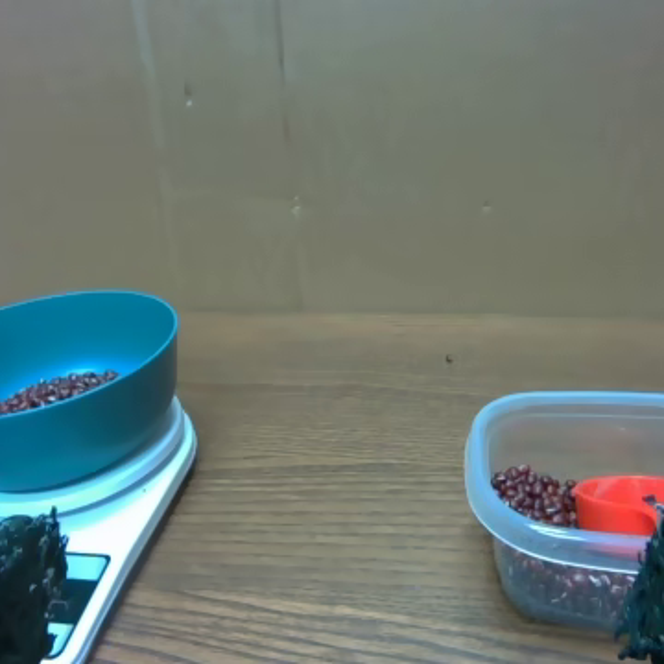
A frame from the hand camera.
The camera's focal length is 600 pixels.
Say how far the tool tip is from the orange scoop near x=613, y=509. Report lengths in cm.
roughly 22.0 cm
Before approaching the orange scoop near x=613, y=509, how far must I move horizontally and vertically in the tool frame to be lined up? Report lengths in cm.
Move 11.7 cm to the right and 11.8 cm down.
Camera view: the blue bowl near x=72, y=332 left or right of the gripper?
Hmm, left.
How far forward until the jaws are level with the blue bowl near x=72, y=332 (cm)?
That'd be 32.3 cm.
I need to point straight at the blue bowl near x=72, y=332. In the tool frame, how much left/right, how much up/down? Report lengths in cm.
In the end effector's frame, pointing the fingers straight at the blue bowl near x=72, y=332 calls for a shift of 21.0 cm to the left and 11.3 cm down.
